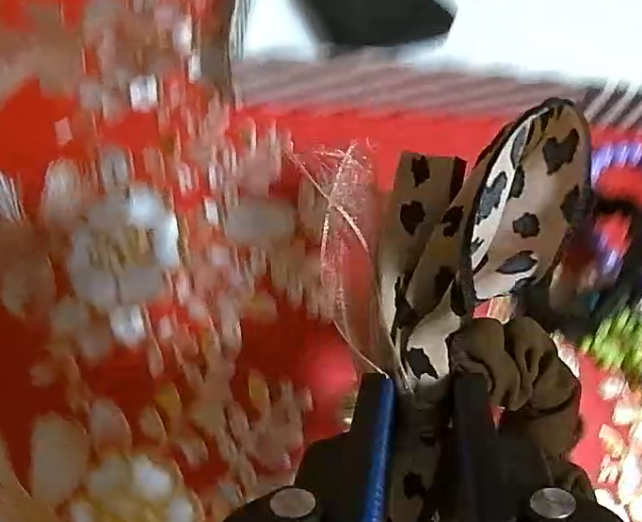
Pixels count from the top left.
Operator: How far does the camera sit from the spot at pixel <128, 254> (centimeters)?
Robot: 22
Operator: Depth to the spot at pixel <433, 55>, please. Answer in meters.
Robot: 0.25
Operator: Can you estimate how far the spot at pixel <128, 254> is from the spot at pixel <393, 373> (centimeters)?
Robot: 13
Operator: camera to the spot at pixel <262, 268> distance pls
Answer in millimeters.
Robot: 217
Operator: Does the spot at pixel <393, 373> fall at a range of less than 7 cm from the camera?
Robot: no
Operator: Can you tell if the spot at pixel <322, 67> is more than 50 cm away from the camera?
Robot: no
